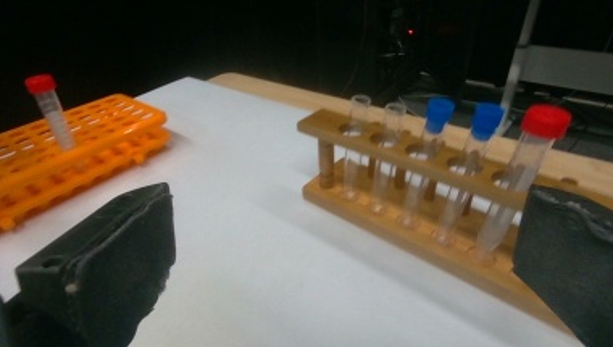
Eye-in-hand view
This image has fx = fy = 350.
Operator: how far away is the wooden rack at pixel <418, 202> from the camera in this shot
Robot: 27.5 cm.
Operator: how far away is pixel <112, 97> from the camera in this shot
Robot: 47.6 cm.
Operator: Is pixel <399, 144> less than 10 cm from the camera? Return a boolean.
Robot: False
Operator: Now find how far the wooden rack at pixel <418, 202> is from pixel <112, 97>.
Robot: 42.5 cm.
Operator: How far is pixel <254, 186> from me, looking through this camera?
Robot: 37.2 cm.
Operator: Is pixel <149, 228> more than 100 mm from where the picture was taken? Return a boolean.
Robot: False
